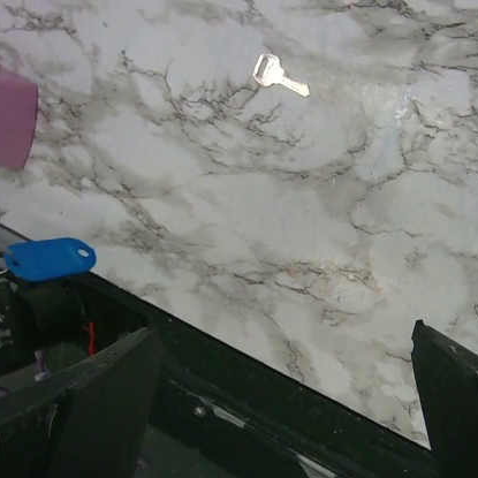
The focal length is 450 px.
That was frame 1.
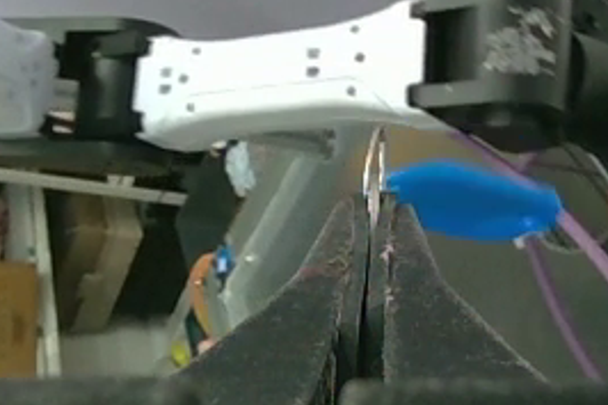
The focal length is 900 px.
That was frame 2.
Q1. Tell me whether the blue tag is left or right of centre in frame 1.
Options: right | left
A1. left

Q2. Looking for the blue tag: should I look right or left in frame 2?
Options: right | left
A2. right

